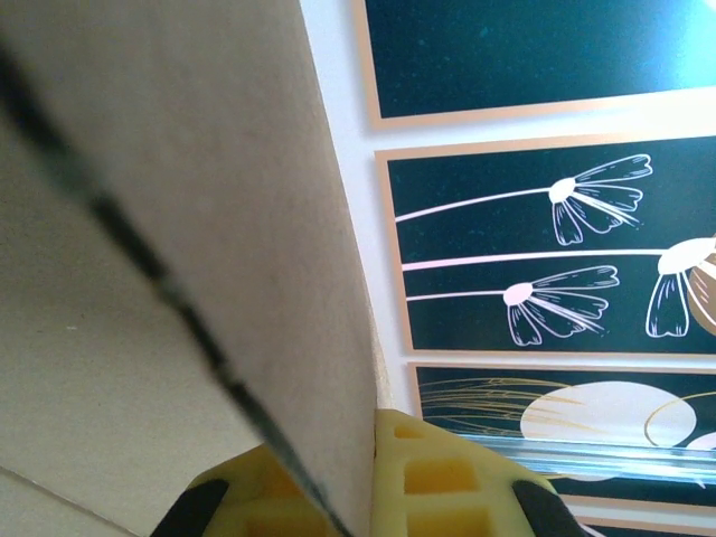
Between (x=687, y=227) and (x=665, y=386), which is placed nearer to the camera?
(x=687, y=227)

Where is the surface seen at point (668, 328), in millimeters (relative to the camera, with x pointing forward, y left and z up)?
(532, -380, -70)

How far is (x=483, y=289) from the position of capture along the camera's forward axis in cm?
53.1

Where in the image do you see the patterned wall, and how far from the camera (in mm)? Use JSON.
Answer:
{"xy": [537, 256], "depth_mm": 485}

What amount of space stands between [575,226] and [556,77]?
0.160 metres

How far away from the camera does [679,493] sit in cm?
69.3

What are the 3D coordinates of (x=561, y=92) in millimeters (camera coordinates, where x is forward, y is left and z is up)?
(362, -169, 147)

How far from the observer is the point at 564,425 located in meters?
0.724

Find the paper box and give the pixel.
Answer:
[169,223]

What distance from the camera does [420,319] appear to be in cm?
58.8

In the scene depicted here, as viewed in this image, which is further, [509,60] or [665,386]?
[665,386]

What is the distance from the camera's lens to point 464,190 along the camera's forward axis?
44.1 centimetres

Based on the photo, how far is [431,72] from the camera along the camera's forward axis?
1.200 ft

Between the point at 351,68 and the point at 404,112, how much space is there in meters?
0.059

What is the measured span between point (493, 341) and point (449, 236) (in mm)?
196

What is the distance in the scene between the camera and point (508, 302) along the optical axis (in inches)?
21.35

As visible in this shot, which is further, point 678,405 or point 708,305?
point 678,405

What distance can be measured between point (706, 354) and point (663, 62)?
0.401 meters

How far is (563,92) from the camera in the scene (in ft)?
1.186
